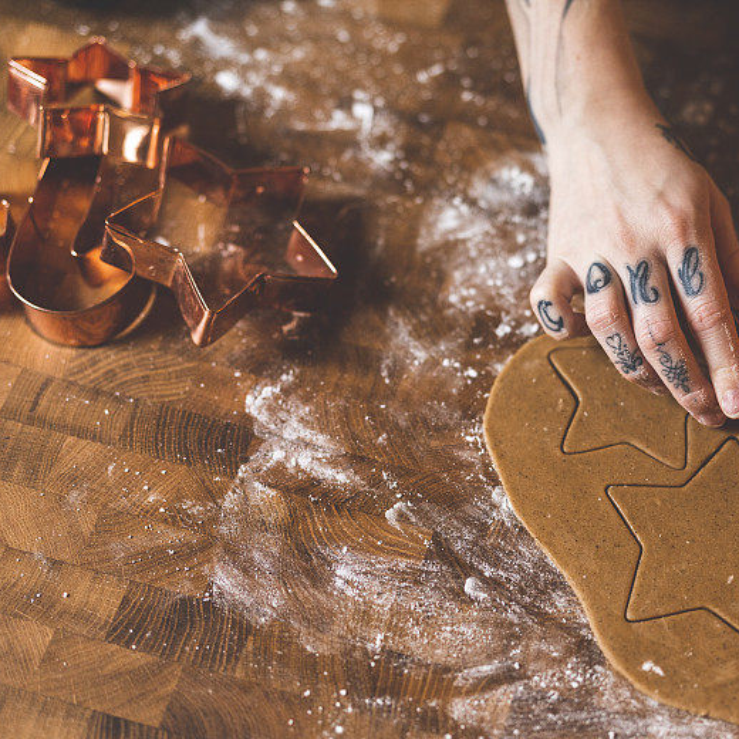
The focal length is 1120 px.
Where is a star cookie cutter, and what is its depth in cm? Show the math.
Pixel: (219, 240)
Edge pixels: (111, 215), (336, 274)
Size in pixels = sqrt((336 - 111)**2 + (274 - 215)**2) = 233 px
Real size ~ 11.8 cm
Depth = focal length * real size / size in pixels = 1120 * 11.8 / 233 = 56.7 cm
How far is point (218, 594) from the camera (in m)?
0.48
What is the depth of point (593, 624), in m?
0.48
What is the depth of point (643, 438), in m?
0.51
